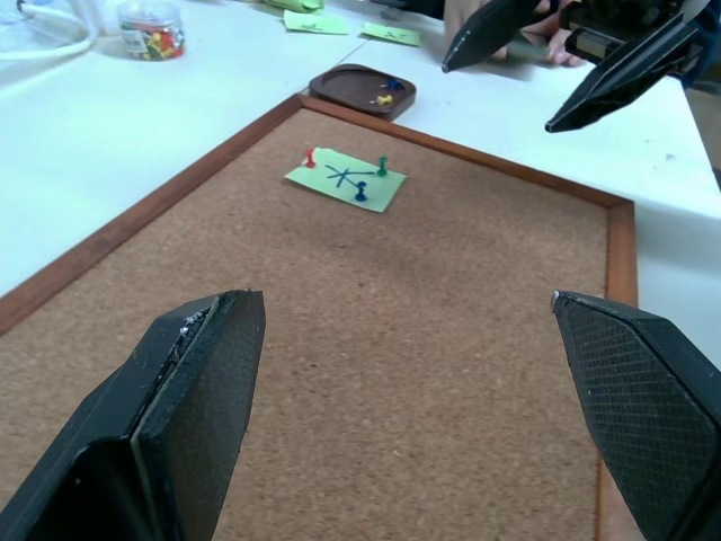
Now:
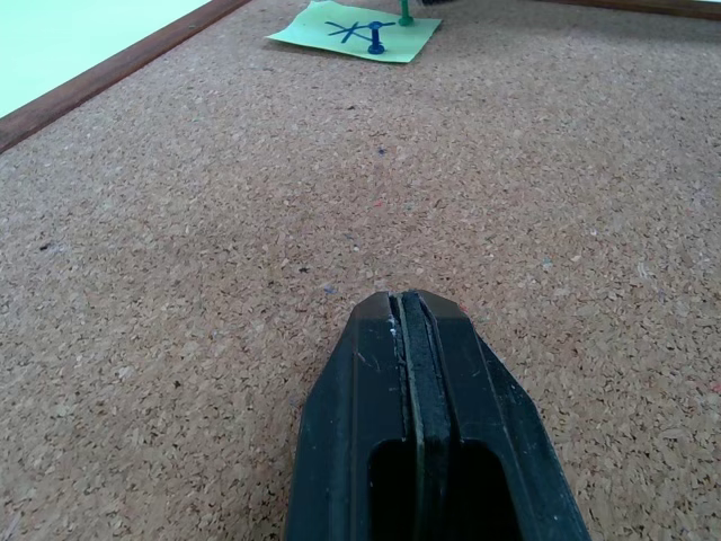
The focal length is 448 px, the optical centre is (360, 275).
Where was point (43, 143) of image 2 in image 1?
[133, 251]
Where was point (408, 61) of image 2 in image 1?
[381, 211]
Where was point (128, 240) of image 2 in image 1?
hidden
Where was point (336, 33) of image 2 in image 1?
[332, 176]
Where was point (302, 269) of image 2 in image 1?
[312, 365]
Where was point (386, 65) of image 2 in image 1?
[367, 212]
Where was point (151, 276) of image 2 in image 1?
hidden
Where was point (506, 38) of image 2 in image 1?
[448, 197]
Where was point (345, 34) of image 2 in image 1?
[339, 178]
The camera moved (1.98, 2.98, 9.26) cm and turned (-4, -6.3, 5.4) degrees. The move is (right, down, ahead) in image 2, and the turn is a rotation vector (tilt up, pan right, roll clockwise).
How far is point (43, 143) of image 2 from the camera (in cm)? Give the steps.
Match in image 1: (133, 251)
Lens distortion: small
Corrected for the turn = (133, 251) rotated by (4, 6.3, -5.4) degrees = (188, 240)
Parallax in x = 188 - 43 = 145 px
Pixels from centre = 188 - 360 = -172 px
Depth = (focal length * move right - pixels from centre * move ahead) / parallax = (448 * 1.98 - (-172) * 9.26) / 145 = (887.04 - (-1592.72)) / 145 = 2479.76 / 145 = 17.1 cm
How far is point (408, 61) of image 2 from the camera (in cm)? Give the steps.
Match in image 1: (381, 211)
Lens distortion: small
Corrected for the turn = (381, 211) rotated by (4, 6.3, -5.4) degrees = (424, 174)
Parallax in y = 174 - 61 = 113 px
Pixels from centre = 174 - 275 = -101 px
Depth = (focal length * move down - pixels from centre * move ahead) / parallax = (448 * 2.98 - (-101) * 9.26) / 113 = (1335.04 - (-935.26)) / 113 = 2270.3 / 113 = 20.1 cm
